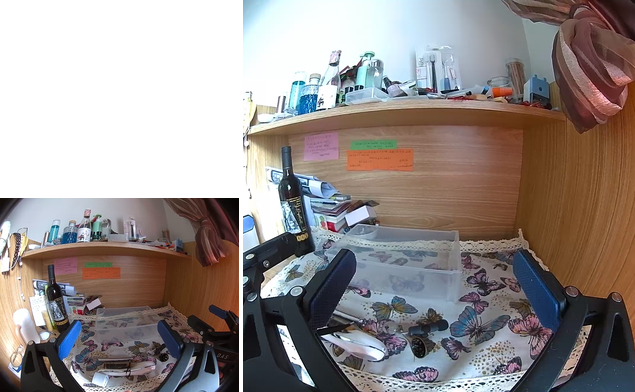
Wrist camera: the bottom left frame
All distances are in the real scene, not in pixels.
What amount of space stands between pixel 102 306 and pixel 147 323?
25.6 centimetres

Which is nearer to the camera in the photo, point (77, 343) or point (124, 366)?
point (124, 366)

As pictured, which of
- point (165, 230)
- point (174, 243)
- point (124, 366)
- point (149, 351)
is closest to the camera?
point (124, 366)

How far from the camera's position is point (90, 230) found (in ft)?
0.84

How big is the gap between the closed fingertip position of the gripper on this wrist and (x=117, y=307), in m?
0.42

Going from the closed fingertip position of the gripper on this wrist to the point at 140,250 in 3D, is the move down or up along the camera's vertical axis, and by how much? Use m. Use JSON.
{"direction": "up", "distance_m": 0.195}

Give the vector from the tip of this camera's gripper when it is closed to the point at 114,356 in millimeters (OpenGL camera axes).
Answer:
(-16, -161, -113)

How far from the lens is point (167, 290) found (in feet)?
1.81

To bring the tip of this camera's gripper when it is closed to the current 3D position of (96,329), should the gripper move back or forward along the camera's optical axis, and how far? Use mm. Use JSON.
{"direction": "forward", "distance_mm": 142}

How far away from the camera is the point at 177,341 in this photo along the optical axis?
2.42 inches

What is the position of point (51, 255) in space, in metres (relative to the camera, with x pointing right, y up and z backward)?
(-0.302, 0.173, -0.294)

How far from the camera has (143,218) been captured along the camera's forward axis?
0.44m

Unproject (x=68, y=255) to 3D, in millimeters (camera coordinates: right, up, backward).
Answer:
(-258, 197, -385)

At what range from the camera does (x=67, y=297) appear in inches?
14.85

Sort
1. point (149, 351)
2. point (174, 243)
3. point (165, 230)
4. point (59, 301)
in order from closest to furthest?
point (149, 351)
point (59, 301)
point (174, 243)
point (165, 230)

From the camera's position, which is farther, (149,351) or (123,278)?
(123,278)

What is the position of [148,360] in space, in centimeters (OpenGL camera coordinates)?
(9.2, -20.5, -22.3)

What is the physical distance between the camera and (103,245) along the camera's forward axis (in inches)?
9.77

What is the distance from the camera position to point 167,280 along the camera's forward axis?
545 mm

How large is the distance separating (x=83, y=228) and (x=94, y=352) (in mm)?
421

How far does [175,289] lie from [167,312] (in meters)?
0.15

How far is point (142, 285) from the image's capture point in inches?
21.66

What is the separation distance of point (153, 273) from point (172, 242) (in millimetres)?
233

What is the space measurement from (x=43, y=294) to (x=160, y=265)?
0.68 metres

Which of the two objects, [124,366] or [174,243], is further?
[174,243]

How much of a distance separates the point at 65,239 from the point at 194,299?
2.001 ft

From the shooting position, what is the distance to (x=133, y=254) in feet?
1.35
